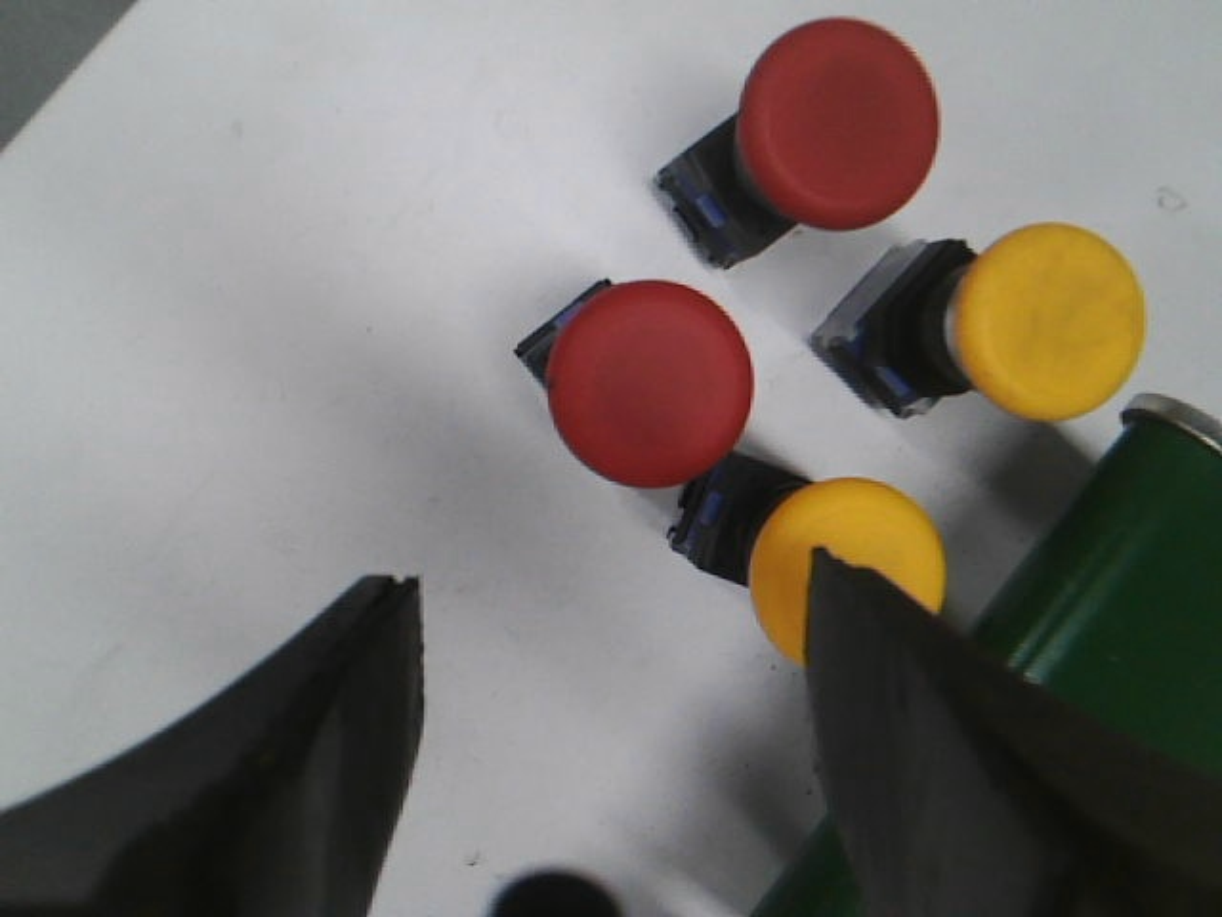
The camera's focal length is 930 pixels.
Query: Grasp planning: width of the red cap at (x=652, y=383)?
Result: 3.7 cm.
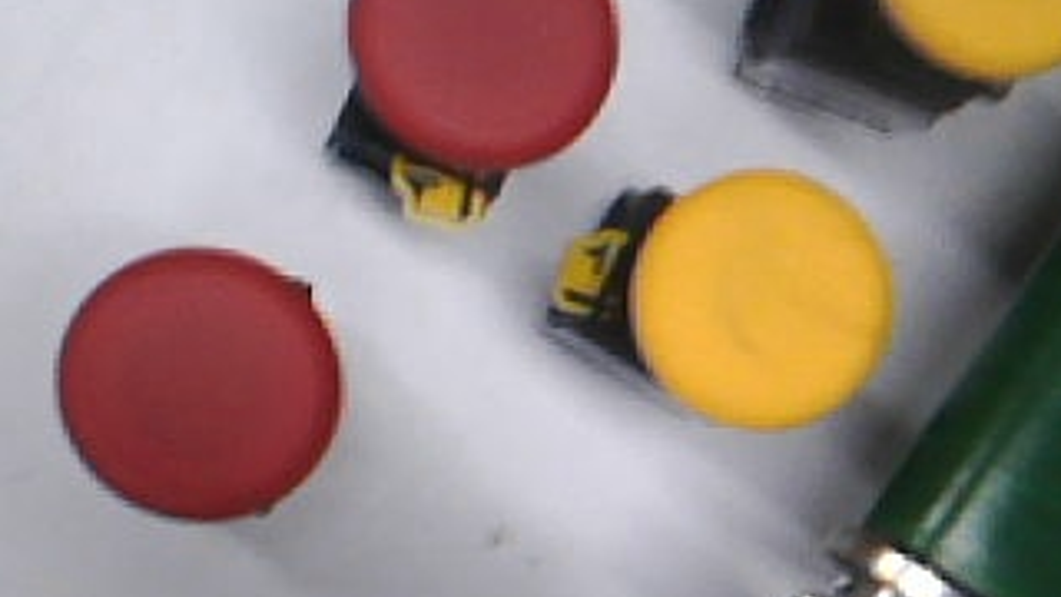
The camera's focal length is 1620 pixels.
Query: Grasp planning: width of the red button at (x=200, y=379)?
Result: 3.7 cm.
